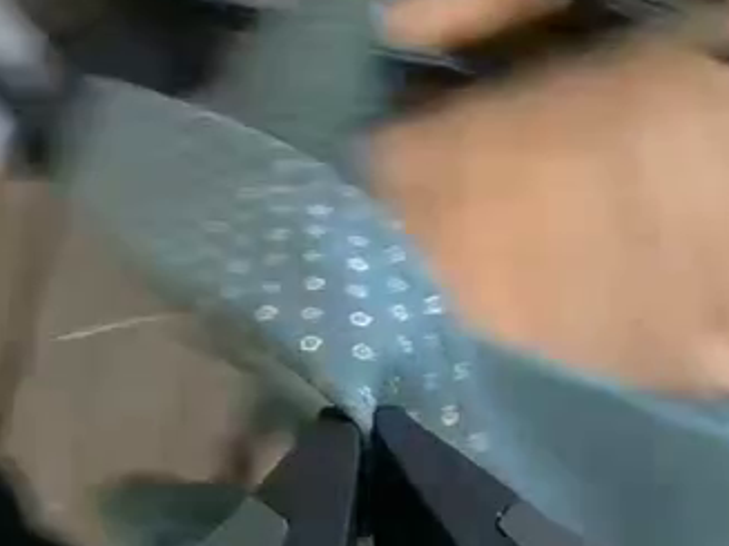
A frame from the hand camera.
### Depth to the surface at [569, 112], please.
Around 72.2 centimetres.

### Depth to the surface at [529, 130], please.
Around 73.0 centimetres.

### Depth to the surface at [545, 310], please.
Around 62.1 centimetres.

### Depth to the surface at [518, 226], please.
Around 67.6 centimetres.

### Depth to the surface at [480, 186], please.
Around 71.7 centimetres.

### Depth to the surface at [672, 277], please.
Around 59.3 centimetres.

